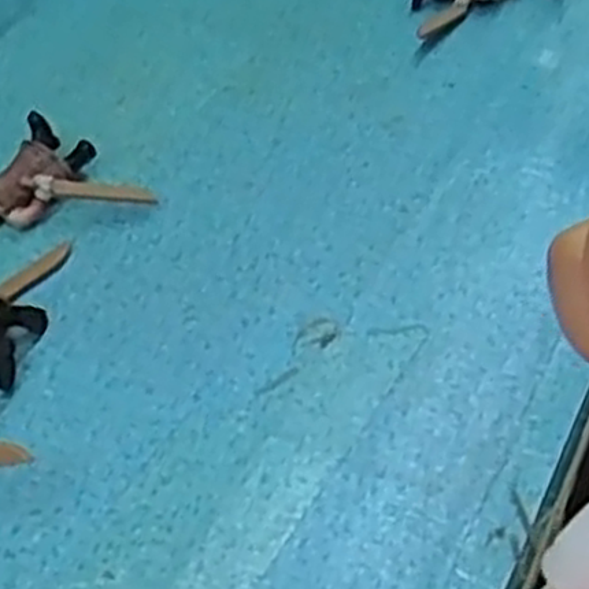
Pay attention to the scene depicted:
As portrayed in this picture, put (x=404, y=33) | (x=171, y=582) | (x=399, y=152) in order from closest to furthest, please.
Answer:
(x=171, y=582)
(x=399, y=152)
(x=404, y=33)

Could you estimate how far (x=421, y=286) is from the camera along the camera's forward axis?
428 mm

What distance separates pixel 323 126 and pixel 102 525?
0.22 m

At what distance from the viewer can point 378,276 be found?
433 mm

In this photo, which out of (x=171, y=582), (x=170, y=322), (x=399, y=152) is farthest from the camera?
(x=399, y=152)

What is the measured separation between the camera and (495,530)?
355 mm

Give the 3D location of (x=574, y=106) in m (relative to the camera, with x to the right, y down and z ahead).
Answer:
(0.136, -0.092, 0.486)

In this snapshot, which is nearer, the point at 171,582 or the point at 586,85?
the point at 171,582

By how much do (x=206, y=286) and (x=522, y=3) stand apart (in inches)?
10.09

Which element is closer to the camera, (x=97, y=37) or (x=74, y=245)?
(x=74, y=245)

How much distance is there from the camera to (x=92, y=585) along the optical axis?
13.87 inches

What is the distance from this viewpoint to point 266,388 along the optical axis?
0.40m

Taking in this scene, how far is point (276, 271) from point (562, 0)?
248 millimetres

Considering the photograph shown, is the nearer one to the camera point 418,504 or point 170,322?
point 418,504

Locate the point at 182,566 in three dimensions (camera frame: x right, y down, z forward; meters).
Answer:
(-0.037, 0.091, 0.354)

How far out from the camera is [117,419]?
394 mm

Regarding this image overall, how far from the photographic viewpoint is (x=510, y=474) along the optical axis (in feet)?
1.21

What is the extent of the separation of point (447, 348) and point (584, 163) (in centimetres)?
12.7

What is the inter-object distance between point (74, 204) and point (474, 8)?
0.24 m

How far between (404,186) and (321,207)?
0.132 feet

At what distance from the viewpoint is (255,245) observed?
1.470ft

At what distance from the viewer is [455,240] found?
0.44m

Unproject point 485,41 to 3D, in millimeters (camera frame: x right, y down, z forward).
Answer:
(102, -135, 536)
